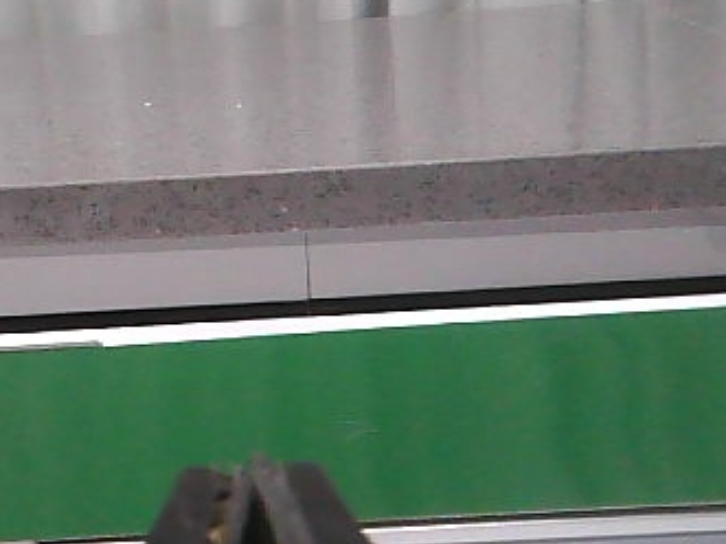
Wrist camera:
Q1. For my depth test, please say which of the point at (389,437) and the point at (424,310) is the farther object.
A1. the point at (424,310)

Q2. Say whether the point at (154,257) is located less than 400 millimeters from the camera that shot this.
A2. no

Q3. which is nearer, the point at (448,240) or the point at (665,323)
A3. the point at (665,323)

Q4. From where this photo was taken, how far away is the point at (354,316) (millimetres)?
A4. 682 millimeters

Q5. Would you say the point at (509,189) sits under 1000 millimeters away from the camera?
A5. yes

Q6. How far do you reckon the point at (424,310) is from the point at (448,240) (millimetres)?
A6. 49 millimeters

